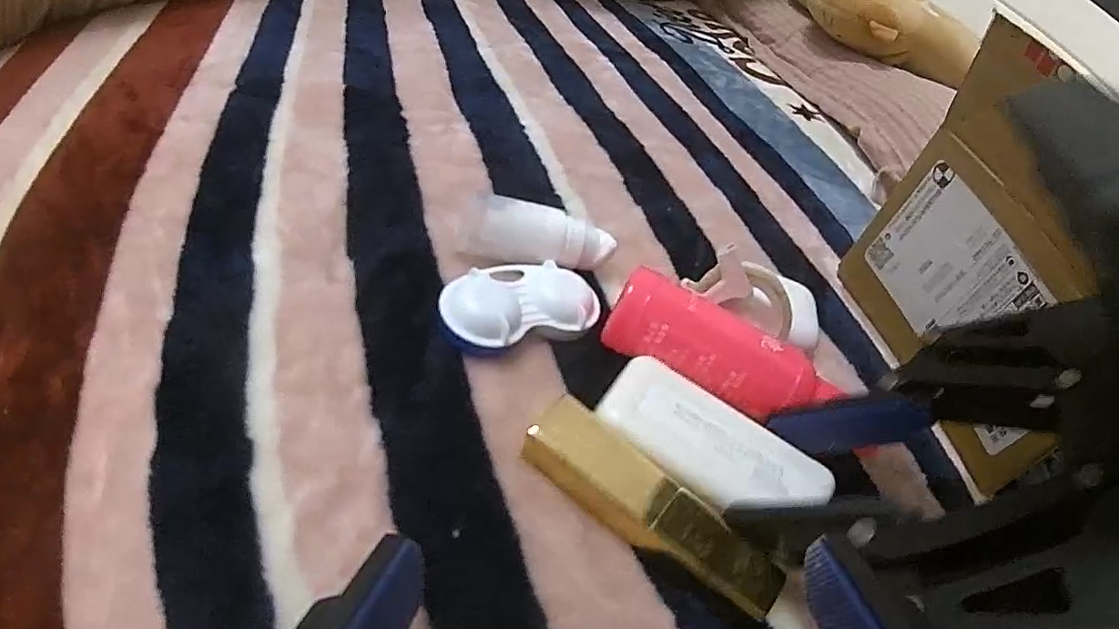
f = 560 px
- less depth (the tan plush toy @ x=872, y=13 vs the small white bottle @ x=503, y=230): small white bottle
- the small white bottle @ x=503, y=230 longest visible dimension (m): 0.059
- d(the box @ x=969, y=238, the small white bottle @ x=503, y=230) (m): 0.209
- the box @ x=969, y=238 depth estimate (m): 0.218
